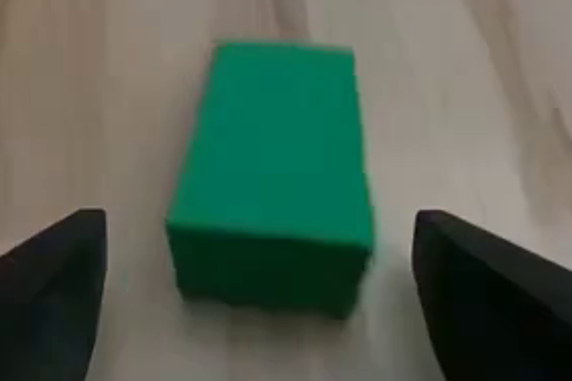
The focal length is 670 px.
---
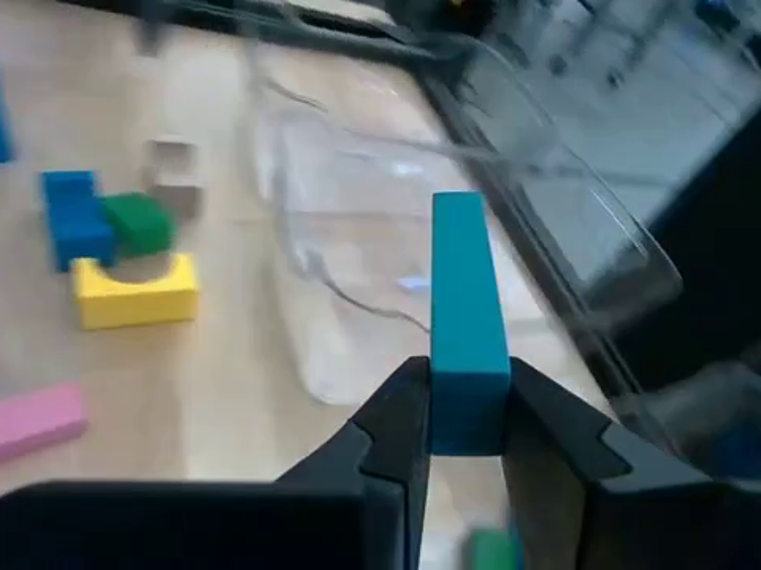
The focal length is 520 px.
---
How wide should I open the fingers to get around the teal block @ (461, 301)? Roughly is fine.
14 mm
